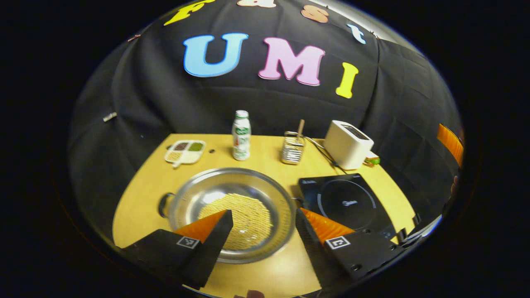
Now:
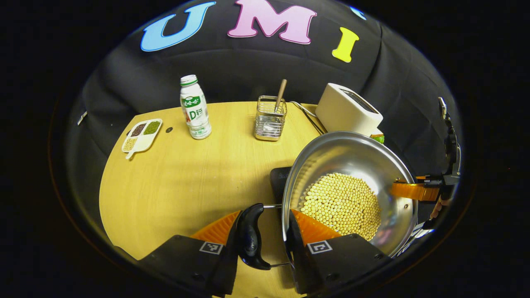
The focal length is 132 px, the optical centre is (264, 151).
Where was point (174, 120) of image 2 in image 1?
[215, 144]
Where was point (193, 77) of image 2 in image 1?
[245, 113]
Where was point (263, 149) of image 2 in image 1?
[288, 170]
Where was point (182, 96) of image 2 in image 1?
[236, 125]
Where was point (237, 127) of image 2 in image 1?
[268, 154]
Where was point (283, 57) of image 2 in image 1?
[300, 100]
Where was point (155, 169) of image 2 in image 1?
hidden
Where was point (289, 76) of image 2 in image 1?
[303, 115]
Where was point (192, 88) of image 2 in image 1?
[244, 121]
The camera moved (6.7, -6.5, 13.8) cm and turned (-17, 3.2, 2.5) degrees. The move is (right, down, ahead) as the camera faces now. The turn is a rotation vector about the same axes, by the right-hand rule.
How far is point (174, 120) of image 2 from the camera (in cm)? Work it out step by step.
Match in image 1: (215, 144)
Lens distortion: too large to triangulate
Depth ≈ 40.7 cm
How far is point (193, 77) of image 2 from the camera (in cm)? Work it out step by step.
Match in image 1: (245, 113)
Lens distortion: too large to triangulate
Depth ≈ 22.0 cm
